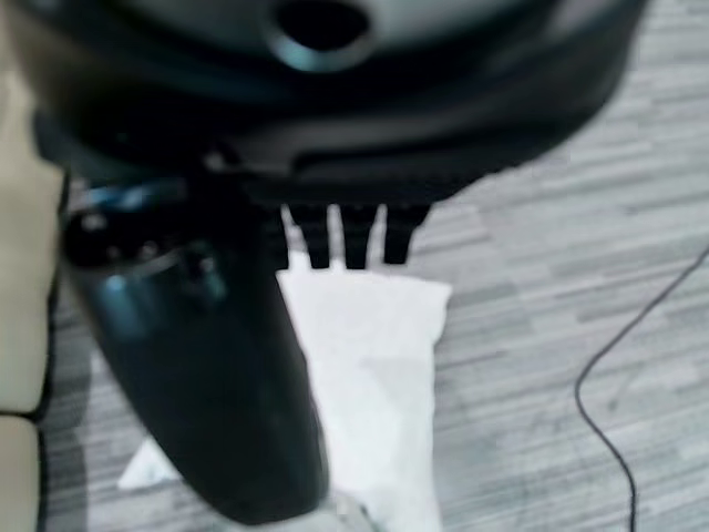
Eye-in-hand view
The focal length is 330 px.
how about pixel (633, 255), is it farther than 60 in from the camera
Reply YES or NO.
NO
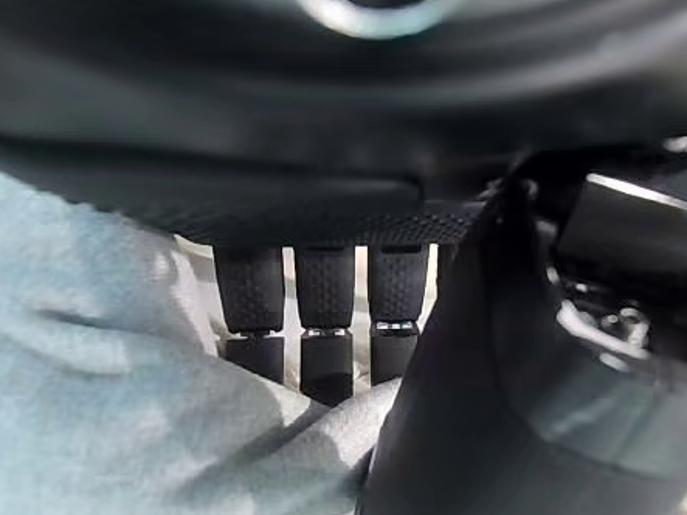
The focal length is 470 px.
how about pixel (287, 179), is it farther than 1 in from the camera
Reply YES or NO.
YES
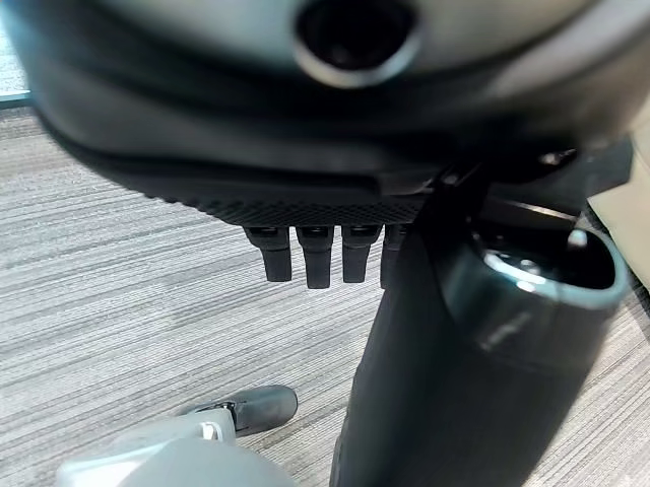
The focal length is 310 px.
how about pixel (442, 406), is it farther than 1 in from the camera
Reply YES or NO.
YES
